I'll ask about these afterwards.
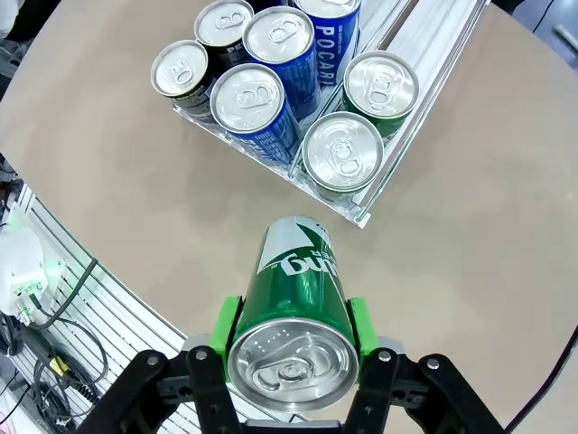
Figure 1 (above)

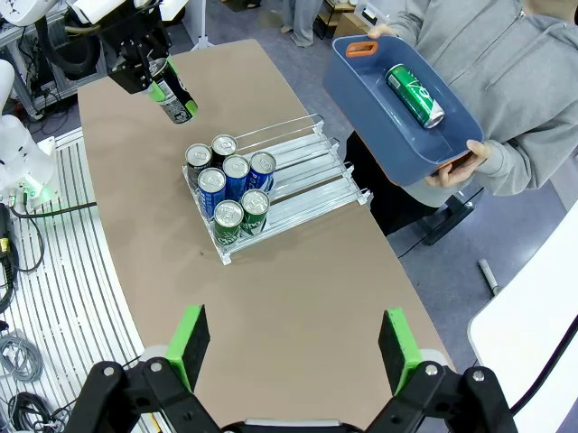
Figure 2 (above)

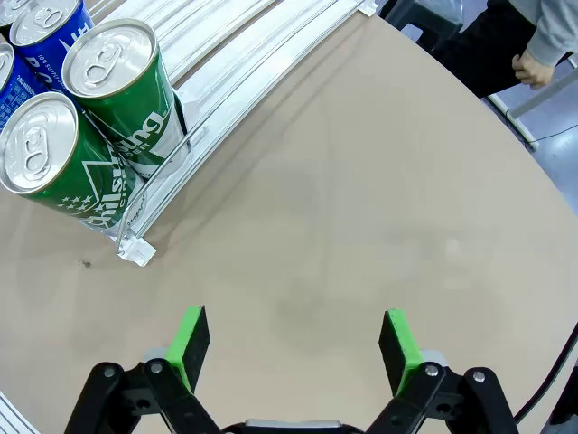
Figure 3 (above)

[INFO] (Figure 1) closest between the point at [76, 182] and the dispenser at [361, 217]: The dispenser at [361, 217]
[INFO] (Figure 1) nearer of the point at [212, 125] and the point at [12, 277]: The point at [212, 125]
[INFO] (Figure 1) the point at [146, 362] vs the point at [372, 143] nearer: The point at [146, 362]
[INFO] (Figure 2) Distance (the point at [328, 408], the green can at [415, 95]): 66 cm
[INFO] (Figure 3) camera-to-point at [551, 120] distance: 152 cm
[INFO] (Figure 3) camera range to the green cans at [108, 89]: 13 cm
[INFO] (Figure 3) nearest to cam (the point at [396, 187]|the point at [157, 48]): The point at [157, 48]
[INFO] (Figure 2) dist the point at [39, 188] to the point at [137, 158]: 36 cm
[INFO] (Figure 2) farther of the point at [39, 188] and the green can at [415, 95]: The point at [39, 188]
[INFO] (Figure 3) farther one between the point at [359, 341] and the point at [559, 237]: The point at [559, 237]
